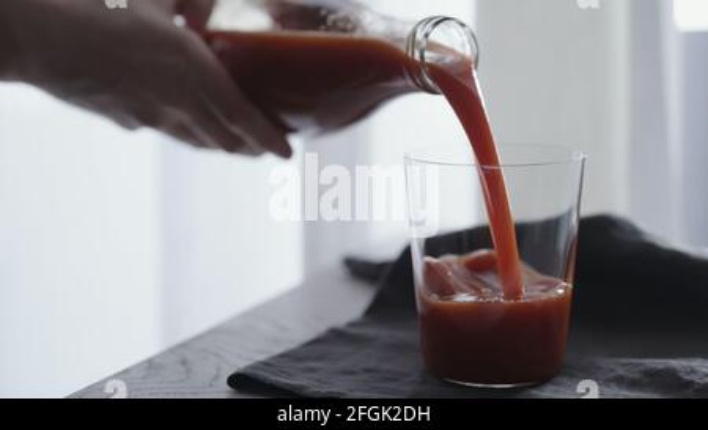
How wide is the clear glass tumbler seen at (469, 265) where the fingers would close on it?
=> Probably around 7.4 cm.
how far away is the glass rim seen at (542, 163) from the camera in this shot
=> 76.0 cm, roughly.
How long is the glass rim seen at (542, 163) in actual size?
=> Roughly 8.4 cm at its longest.
So how long's the clear glass tumbler seen at (469, 265)?
=> Roughly 10.9 cm.
